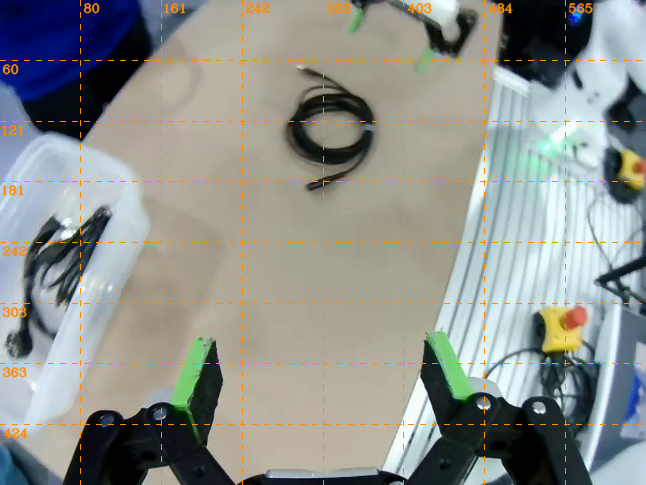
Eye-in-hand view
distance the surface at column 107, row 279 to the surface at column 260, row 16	54.9cm
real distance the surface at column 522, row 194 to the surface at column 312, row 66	48.8cm
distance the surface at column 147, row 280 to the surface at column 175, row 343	8.9cm
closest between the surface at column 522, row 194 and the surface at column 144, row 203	the surface at column 144, row 203
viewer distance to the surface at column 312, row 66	56.0cm
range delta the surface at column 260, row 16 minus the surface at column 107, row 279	23.7cm
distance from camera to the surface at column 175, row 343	41.2cm
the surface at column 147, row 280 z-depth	43.3cm
